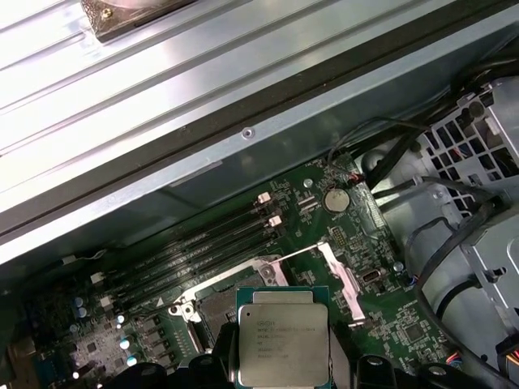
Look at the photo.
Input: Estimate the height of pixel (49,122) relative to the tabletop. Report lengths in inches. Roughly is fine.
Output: Its height is 0 in.
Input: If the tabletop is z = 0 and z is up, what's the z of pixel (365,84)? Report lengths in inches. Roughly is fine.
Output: It's 7 in up.
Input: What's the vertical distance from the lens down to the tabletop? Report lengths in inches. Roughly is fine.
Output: It's 11 in up.
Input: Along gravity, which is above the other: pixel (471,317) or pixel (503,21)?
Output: It's pixel (503,21).
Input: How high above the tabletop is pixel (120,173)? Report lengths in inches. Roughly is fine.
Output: It's 7 in up.
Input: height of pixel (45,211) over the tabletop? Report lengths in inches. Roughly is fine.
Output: It's 7 in up.
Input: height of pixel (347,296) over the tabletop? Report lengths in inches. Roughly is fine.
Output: It's 1 in up.
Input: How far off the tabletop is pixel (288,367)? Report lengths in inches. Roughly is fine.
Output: Its height is 5 in.
